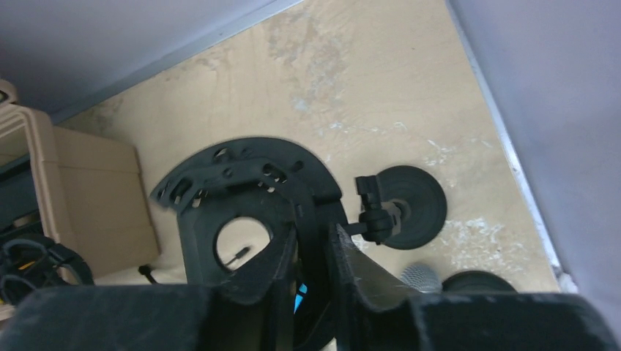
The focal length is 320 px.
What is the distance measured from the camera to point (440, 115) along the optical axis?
41.7 cm

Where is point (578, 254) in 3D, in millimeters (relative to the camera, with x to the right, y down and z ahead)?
(304, 87, 364)

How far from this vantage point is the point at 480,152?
402 millimetres

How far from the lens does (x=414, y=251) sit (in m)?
0.419

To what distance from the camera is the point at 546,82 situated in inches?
12.47

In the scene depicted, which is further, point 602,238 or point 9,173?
point 9,173

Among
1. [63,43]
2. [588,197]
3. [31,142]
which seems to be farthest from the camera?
[63,43]

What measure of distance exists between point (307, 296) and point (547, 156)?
0.360 metres

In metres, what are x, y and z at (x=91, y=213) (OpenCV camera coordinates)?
(-0.295, 0.045, 0.413)

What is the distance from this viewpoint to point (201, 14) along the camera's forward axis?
1.589ft

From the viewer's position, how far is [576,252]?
366 millimetres

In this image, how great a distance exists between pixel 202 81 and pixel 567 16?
0.466 meters

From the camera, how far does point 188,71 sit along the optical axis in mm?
519

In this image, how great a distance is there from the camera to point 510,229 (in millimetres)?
391

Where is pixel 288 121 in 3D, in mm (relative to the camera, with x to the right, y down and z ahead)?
(-41, -87, 471)

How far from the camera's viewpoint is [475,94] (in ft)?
1.333

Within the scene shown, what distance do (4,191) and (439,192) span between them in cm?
65.1

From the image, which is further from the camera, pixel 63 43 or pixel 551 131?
pixel 63 43

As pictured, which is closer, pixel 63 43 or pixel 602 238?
pixel 602 238

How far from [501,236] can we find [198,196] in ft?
1.232

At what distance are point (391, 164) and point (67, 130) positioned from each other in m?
0.435

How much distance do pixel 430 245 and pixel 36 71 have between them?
632 millimetres

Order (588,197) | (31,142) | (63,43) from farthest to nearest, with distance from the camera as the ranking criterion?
(63,43) > (31,142) > (588,197)
